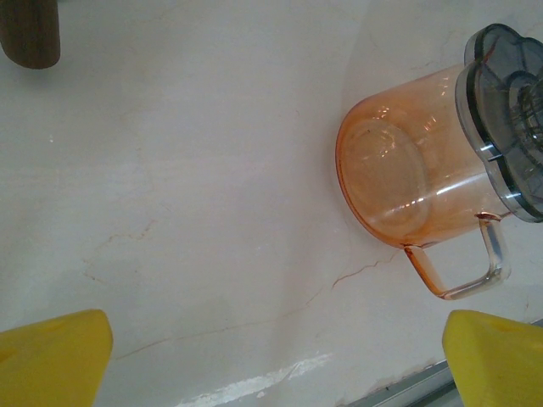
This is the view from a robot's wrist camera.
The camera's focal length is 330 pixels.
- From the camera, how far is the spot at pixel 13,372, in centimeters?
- around 6.2 cm
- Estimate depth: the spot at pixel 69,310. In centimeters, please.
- around 13.4 cm
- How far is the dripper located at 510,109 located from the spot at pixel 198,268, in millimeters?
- around 156 mm
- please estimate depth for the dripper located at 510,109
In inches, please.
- around 5.6 in
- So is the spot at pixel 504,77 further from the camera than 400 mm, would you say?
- no
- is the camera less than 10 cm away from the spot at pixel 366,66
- no
